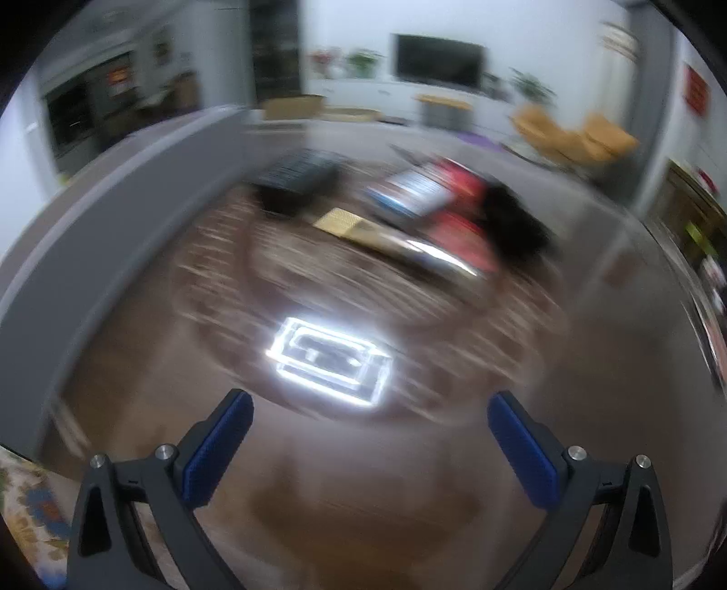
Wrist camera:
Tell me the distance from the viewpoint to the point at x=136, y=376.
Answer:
Approximately 0.150 m.
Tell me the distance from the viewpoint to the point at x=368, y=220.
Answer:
Approximately 0.240 m.
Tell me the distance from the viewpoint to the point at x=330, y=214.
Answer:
Approximately 0.261 m.
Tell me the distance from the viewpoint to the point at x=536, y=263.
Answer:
Approximately 0.231 m.
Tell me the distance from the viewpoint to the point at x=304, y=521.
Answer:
Approximately 0.109 m.
